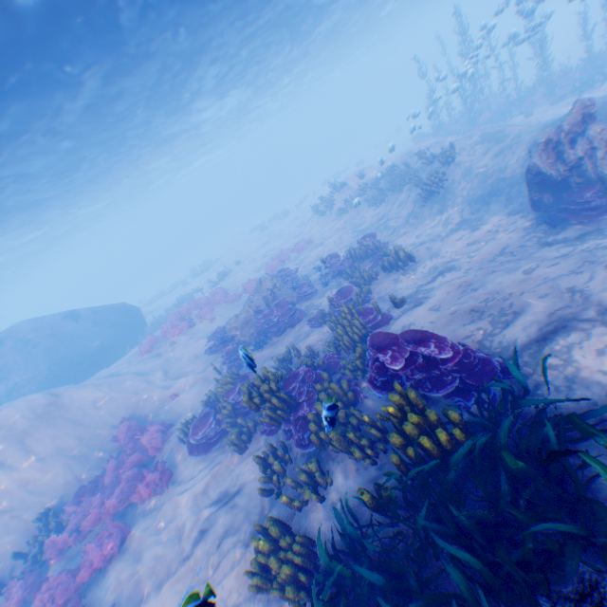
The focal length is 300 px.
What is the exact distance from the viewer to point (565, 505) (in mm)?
3205

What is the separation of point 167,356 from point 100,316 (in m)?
9.82

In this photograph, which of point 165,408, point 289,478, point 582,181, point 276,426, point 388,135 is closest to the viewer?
point 289,478

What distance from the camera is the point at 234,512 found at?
722 cm

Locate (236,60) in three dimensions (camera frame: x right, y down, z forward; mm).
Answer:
(-4568, -16620, 20734)

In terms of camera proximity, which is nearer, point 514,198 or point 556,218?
point 556,218

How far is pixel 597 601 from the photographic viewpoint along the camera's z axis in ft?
6.76

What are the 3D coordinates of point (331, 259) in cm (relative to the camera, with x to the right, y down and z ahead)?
(136, -215, 1477)

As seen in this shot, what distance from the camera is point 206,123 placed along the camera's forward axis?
3122 cm

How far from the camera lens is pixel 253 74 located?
25766 mm

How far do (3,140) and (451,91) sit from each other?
78.5 ft

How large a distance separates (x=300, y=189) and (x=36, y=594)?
190 feet

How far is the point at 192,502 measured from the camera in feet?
27.5

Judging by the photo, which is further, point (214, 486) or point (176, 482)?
point (176, 482)

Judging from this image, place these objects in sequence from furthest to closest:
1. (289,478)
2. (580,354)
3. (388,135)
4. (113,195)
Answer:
(388,135)
(113,195)
(289,478)
(580,354)

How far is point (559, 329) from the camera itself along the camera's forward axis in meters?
5.04

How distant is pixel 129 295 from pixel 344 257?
6570 cm

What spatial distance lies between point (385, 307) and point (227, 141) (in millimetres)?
49520

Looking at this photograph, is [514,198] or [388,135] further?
[388,135]

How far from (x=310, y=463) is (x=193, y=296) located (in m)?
23.9

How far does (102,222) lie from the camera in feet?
160

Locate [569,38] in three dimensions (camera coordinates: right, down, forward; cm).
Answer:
(3090, -3079, 3525)

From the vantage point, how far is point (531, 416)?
4320 mm
